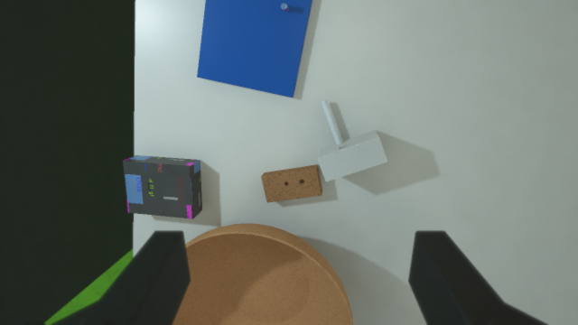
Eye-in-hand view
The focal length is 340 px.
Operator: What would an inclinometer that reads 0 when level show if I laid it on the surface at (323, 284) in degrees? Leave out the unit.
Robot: 39
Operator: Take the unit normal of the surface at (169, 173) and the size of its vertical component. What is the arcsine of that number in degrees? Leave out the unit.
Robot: 90
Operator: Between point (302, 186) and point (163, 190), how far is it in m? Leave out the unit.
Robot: 0.155
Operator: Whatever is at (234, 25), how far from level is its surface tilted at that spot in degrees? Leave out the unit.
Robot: 0
